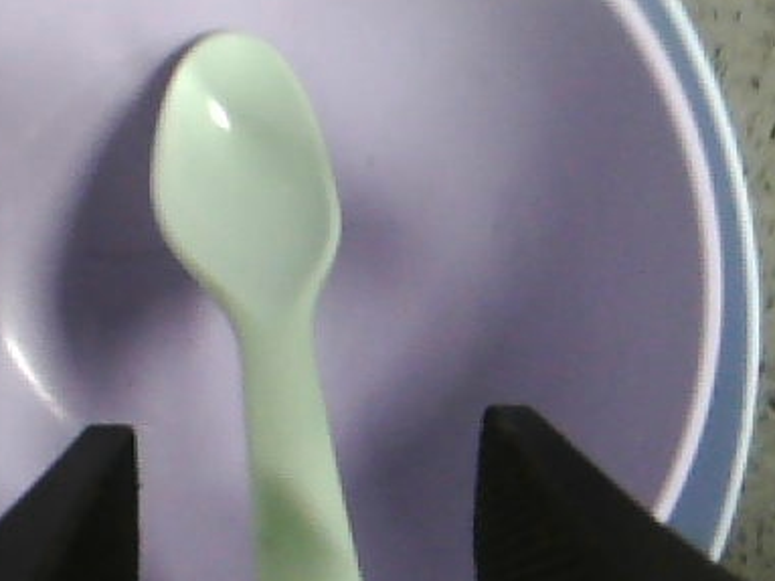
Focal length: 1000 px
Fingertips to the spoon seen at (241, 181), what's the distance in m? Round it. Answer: 0.06 metres
